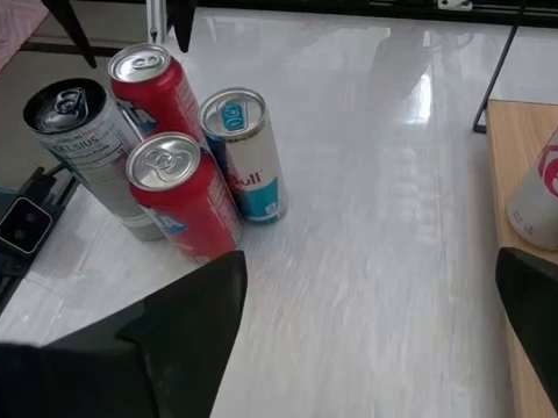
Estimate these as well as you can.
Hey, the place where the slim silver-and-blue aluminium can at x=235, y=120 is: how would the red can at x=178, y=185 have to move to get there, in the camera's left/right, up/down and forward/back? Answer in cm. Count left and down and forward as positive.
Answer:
(-3.5, -4.9, +1.8)
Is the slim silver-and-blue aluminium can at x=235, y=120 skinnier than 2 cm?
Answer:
No
